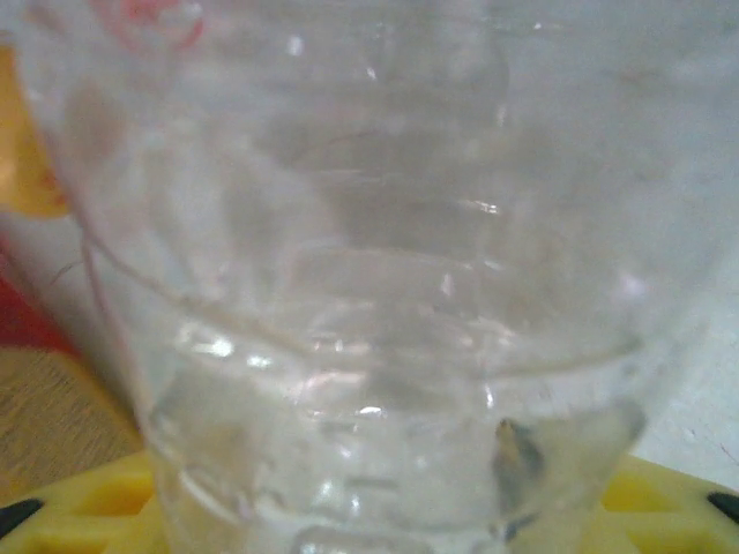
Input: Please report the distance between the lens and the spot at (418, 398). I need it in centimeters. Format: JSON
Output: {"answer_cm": 12.7}
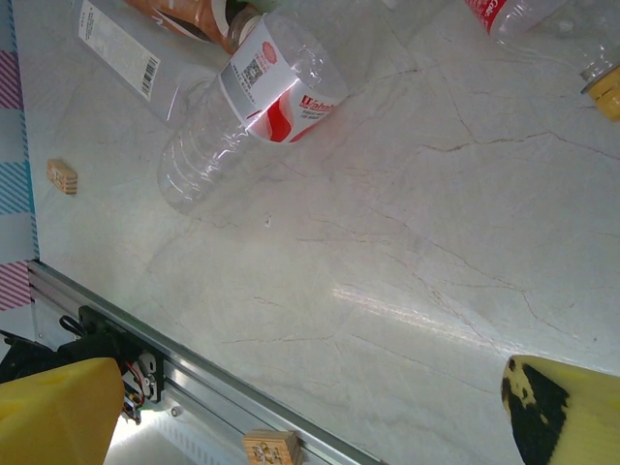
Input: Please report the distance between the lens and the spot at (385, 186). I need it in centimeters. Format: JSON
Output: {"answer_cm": 25.2}
